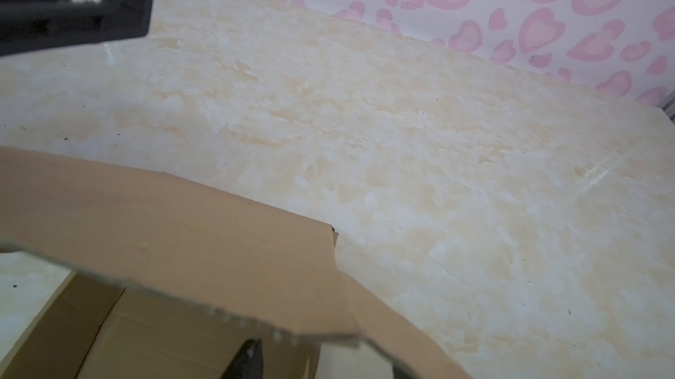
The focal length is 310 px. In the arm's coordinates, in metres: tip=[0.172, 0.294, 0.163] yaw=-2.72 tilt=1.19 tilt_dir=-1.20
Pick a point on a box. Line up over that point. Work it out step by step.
Box: at (137, 347)
Where the gripper would land: (322, 356)
Gap right in the picture ≈ -0.112 m
Gap up in the picture ≈ 0.038 m
Picture right, in the arm's axes = (cos(yaw), sin(yaw)) = (cos(-2.72), sin(-2.72)) = (-0.912, -0.409)
Picture up, in the arm's axes = (-sin(yaw), cos(yaw)) = (0.409, -0.912)
Move = gap right × picture right + gap up × picture up = -0.112 × (-0.912, -0.409) + 0.038 × (0.409, -0.912) = (0.118, 0.011) m
Goal = tip + move = (0.172, 0.294) + (0.118, 0.011) = (0.290, 0.305) m
Length of the move = √(0.118² + 0.011²) = 0.119 m
Already lined up (within 0.02 m)? 0.119 ≥ 0.02, so no
